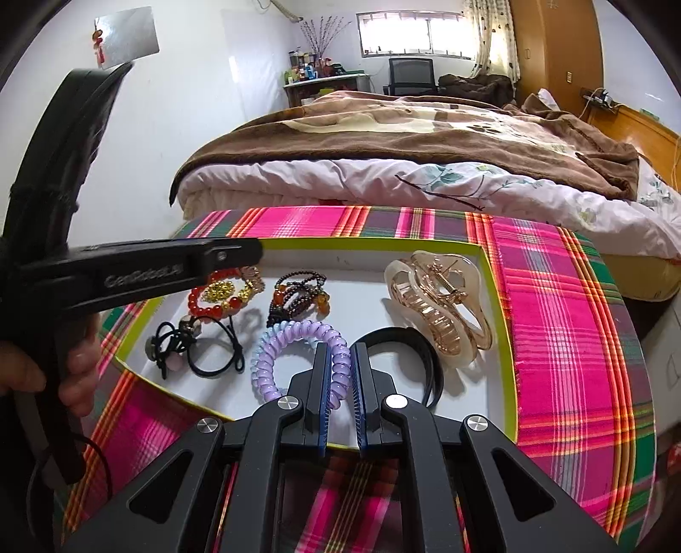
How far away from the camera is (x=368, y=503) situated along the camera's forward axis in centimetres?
10.4

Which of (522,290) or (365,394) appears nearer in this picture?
(365,394)

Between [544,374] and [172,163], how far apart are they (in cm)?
168.1

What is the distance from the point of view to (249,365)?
0.571 ft

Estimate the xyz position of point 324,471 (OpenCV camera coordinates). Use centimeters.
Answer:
(-0.8, 10.5, 12.0)

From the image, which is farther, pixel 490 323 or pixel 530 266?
pixel 530 266

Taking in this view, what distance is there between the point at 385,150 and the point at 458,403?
583 millimetres

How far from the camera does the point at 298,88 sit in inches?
78.57

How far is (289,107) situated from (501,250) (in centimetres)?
259.5

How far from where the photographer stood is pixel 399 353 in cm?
16.5

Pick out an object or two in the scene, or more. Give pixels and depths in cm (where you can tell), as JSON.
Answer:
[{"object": "black headband", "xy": [409, 340], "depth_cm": 16.3}, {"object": "lilac-and-blue spiral hair tie", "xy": [298, 344]}, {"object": "dark beaded bracelet", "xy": [298, 293]}, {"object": "red bead bracelet", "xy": [212, 301]}]

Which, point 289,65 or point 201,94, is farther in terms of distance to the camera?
point 289,65

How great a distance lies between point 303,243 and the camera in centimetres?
22.2

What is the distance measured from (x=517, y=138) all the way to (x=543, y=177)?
0.383 meters

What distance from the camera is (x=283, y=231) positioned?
0.295 m

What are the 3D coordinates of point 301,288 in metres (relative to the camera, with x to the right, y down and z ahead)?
(-0.029, 0.002, 0.201)

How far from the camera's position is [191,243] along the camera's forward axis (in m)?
0.094

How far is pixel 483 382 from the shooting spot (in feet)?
0.459
